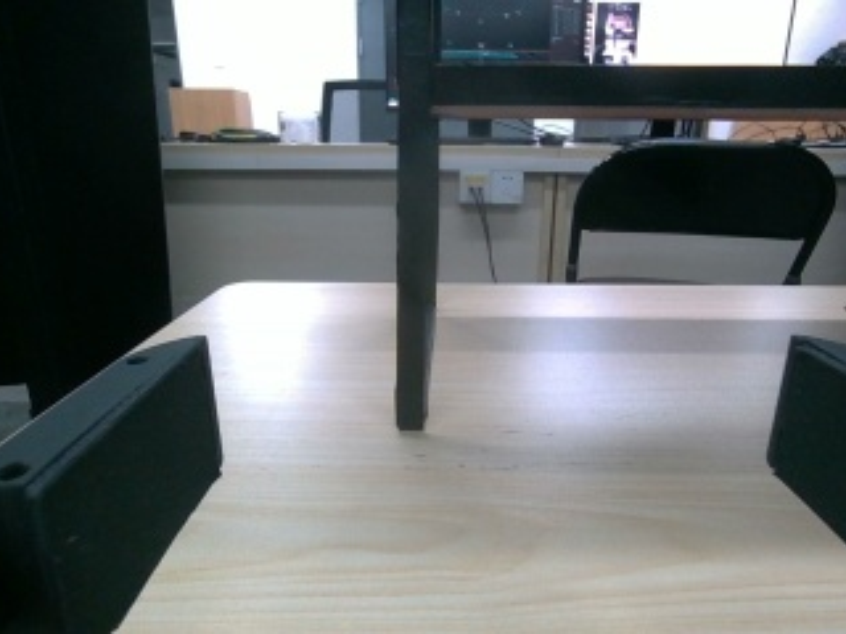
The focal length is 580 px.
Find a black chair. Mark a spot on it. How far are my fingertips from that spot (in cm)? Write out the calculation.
Where the fingertips would meet: at (484, 355), depth ≈ 11.4 cm
Black chair: at (701, 212), depth ≈ 99.2 cm
Ahead = object depth − fingertip depth = 99.2 − 11.4 = 87.8 cm
Right of the fingertips ≈ 45.1 cm
Down from the fingertips ≈ -19.0 cm
Straight-line distance = √(ahead² + right² + down²) = √(87.8² + 45.1² + (-19.0)²) = 100.5 cm
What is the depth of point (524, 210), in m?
1.430
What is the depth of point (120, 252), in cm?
123.1
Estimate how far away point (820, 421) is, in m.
0.086
